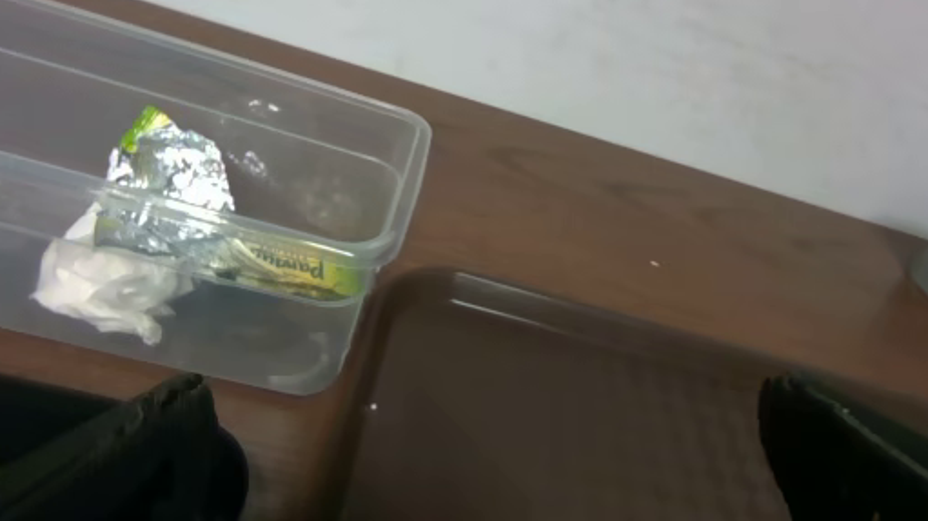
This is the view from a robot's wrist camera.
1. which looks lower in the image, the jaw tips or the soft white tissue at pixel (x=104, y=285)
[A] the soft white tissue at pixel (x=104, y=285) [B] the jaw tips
[B] the jaw tips
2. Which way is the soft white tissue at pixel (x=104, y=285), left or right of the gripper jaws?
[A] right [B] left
[B] left
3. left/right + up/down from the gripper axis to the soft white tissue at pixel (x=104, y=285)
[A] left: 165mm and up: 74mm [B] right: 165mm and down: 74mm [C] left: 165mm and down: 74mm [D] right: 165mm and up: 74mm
[C] left: 165mm and down: 74mm
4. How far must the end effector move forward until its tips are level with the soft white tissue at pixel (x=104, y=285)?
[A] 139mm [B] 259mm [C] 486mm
[A] 139mm
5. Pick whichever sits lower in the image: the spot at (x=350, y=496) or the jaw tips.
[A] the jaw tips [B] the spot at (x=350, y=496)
[B] the spot at (x=350, y=496)
